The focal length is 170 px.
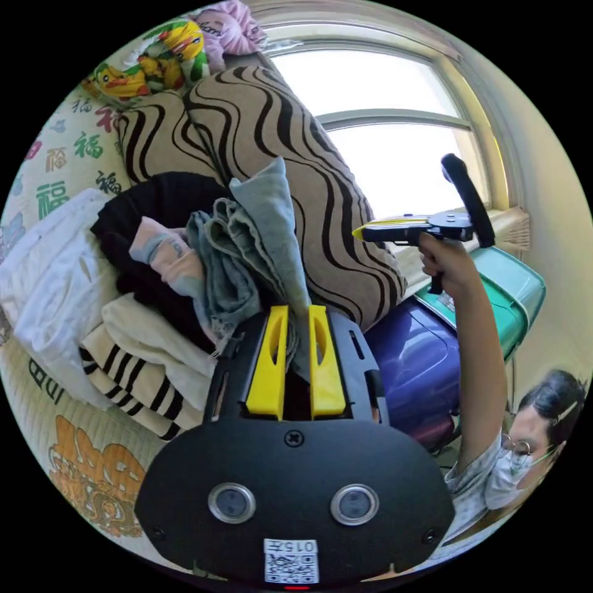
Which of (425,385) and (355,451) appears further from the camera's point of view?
(425,385)

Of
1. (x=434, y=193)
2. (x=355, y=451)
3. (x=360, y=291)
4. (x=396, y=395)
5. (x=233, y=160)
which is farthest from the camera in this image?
(x=434, y=193)

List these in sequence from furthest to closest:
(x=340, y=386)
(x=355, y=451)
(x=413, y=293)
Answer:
(x=413, y=293)
(x=340, y=386)
(x=355, y=451)

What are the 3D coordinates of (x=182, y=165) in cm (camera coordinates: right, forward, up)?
(-33.0, 33.1, 39.2)

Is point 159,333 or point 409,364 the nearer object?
point 159,333

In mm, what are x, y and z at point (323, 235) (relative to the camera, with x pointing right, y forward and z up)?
(75, 489, 202)

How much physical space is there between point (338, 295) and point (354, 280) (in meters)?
0.072

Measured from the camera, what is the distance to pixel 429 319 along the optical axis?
570 mm

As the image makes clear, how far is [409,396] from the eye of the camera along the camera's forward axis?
0.418 metres

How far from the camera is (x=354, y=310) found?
1.942 ft

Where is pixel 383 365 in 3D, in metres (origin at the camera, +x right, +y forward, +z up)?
(0.296, 0.543, -0.219)

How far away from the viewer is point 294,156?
400 millimetres

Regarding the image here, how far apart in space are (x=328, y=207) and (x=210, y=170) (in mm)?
367

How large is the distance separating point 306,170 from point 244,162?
0.178 meters

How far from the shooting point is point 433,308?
59.0 centimetres

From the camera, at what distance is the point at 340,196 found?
0.467 m

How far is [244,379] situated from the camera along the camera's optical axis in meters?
0.071

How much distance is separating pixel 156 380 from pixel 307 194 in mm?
530

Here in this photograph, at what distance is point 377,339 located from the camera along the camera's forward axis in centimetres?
64.5

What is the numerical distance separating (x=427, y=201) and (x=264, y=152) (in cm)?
130.3

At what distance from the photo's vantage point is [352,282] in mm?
552

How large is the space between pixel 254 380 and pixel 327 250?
48.5cm

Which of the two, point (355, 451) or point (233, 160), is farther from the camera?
point (233, 160)
